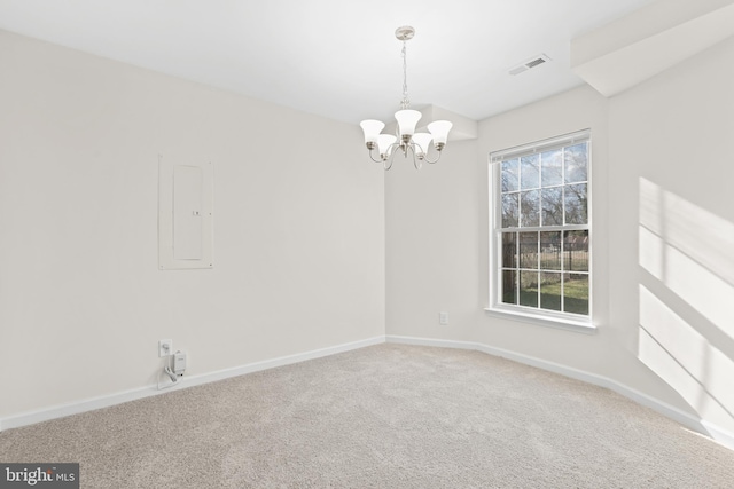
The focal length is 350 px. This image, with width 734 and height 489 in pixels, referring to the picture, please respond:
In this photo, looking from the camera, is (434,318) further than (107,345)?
Yes

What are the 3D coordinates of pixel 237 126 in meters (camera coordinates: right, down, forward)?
(-1.15, -1.05, 3.15)

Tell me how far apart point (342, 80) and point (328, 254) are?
66.4 inches

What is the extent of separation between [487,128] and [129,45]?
3187 mm

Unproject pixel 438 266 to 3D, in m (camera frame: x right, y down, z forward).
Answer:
(0.80, 0.24, 3.96)

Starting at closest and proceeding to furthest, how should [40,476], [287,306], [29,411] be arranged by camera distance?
1. [40,476]
2. [29,411]
3. [287,306]

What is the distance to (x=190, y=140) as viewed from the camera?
9.57ft

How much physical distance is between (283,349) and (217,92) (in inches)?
94.5

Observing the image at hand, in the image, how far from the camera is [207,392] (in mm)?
2771

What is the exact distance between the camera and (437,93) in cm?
320

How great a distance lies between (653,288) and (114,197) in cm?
387

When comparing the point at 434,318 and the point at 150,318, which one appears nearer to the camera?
the point at 150,318

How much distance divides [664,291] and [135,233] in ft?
12.3

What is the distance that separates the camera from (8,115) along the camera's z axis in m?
2.23

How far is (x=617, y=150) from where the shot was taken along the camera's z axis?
272cm

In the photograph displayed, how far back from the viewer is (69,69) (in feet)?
7.94

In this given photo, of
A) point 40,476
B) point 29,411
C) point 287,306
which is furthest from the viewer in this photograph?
point 287,306

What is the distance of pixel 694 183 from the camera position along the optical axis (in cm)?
218

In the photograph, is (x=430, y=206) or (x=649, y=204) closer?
(x=649, y=204)

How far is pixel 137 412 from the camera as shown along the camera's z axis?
2.41 metres

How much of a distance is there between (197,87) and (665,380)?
4.09 m

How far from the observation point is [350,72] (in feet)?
9.23

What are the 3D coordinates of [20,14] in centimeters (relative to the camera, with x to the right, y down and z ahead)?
(-204, -136, 209)
